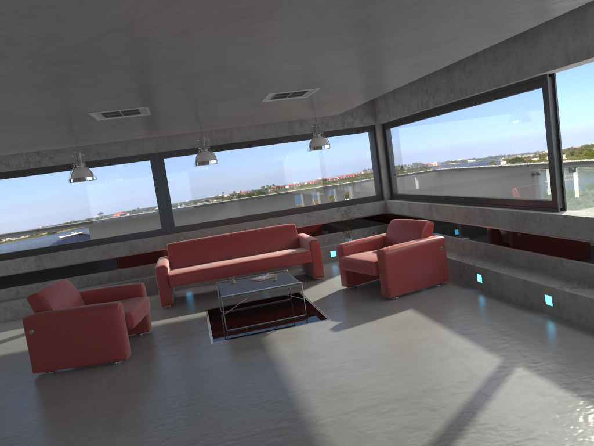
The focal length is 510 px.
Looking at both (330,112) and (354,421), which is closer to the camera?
(354,421)

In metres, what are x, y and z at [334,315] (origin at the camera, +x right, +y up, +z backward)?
(0.46, -1.13, -6.31)

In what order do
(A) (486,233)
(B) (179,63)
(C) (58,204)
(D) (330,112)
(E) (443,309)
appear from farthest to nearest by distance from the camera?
(C) (58,204), (D) (330,112), (A) (486,233), (E) (443,309), (B) (179,63)

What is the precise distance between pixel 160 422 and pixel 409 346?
235 cm

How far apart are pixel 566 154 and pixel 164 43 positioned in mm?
19856

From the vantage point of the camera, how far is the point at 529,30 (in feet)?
18.0

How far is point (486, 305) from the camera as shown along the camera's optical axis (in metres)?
5.85

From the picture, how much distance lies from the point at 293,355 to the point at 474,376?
177 centimetres

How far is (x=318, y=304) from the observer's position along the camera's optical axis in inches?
271

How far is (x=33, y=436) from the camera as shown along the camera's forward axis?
13.6ft

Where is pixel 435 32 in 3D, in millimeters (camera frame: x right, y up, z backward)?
(974, 1336, -3606)

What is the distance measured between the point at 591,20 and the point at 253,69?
3151 mm

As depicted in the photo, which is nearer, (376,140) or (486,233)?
(486,233)

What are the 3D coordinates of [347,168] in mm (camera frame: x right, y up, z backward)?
(1000, 1080, -10136)

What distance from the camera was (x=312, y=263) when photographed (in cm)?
830

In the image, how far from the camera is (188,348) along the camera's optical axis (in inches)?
229

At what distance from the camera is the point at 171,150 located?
9250 millimetres

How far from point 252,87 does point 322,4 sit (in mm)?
2312

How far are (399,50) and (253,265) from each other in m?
4.66

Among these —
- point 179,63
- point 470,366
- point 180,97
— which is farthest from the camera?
point 180,97

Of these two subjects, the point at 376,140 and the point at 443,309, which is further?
the point at 376,140

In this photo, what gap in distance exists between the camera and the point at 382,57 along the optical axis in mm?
4269

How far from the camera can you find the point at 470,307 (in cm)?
587
